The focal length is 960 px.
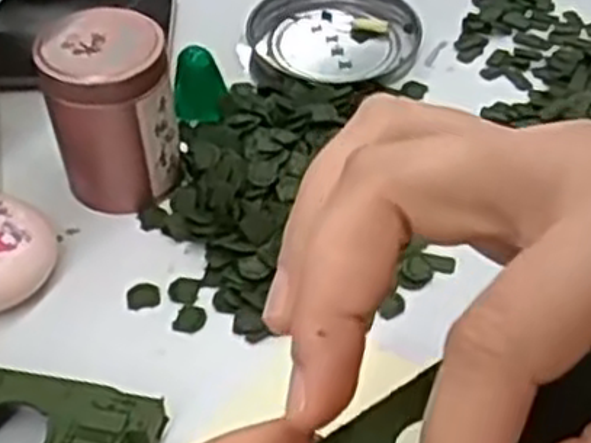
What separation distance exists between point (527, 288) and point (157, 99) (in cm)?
22.2

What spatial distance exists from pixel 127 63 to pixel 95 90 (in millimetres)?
14

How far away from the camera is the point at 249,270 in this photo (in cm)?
35.1

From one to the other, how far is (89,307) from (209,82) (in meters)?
0.115

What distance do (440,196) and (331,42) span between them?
0.294 m

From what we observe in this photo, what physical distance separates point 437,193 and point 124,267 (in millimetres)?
209

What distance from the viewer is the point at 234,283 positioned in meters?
0.349

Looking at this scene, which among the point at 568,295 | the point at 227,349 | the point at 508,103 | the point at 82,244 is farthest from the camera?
the point at 508,103

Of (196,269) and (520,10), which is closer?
(196,269)

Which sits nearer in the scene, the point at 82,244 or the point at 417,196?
the point at 417,196

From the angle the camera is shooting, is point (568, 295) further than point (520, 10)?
No

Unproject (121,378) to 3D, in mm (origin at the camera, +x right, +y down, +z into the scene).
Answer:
(-58, 53, 334)

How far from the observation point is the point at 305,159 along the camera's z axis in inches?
15.07

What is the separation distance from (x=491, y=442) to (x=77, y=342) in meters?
0.213

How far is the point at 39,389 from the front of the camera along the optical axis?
306 mm

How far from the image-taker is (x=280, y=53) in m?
0.452

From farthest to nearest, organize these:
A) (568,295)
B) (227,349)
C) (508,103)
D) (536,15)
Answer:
(536,15)
(508,103)
(227,349)
(568,295)

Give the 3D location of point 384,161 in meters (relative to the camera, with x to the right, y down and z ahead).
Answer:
(0.016, -0.011, 0.177)

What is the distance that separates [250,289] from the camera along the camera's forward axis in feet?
1.138

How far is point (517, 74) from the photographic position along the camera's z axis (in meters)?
0.439

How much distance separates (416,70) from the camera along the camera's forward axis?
442mm

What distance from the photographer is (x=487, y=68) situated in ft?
1.451

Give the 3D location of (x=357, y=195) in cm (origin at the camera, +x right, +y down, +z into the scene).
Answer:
(1.1, -0.5, 17.4)
